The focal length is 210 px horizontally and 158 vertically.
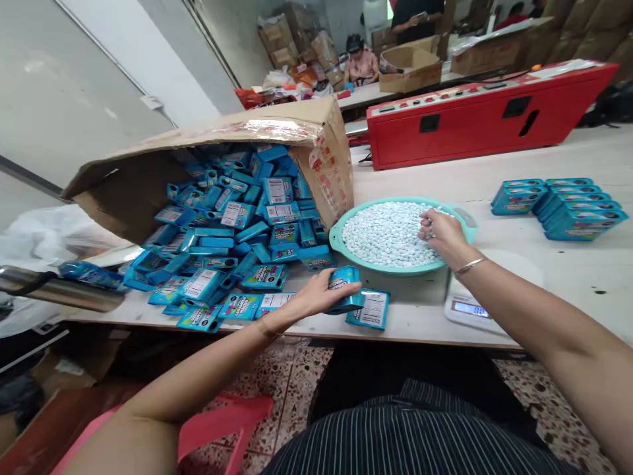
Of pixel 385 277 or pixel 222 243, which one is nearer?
pixel 385 277

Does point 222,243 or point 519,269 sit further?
point 222,243

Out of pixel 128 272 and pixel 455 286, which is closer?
pixel 455 286

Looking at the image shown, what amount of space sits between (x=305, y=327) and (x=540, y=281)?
0.513 meters

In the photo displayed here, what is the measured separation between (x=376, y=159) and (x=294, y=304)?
0.830 m

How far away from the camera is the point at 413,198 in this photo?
0.568 meters

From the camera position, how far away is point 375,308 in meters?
0.428

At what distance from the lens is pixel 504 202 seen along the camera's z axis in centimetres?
51.6

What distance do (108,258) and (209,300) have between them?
594 mm

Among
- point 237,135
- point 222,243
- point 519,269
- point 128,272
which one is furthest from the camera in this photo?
point 128,272

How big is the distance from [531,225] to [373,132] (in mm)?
635

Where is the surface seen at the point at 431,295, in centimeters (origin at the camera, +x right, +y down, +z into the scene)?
(25.9, 17.2, 44.6)

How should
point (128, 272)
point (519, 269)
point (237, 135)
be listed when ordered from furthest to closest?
point (128, 272) > point (519, 269) > point (237, 135)

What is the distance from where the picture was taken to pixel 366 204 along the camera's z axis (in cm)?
59.1

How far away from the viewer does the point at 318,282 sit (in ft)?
1.212

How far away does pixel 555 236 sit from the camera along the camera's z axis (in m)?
0.452

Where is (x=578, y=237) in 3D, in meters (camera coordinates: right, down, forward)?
(0.612, 0.001, 0.439)

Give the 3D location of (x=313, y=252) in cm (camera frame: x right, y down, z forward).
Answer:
(-0.6, 4.9, 52.7)

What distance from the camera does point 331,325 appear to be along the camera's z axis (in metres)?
0.465

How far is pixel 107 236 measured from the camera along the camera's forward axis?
2.900ft

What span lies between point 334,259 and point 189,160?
2.358ft

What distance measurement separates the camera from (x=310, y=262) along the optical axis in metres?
0.542

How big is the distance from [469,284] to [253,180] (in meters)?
0.647
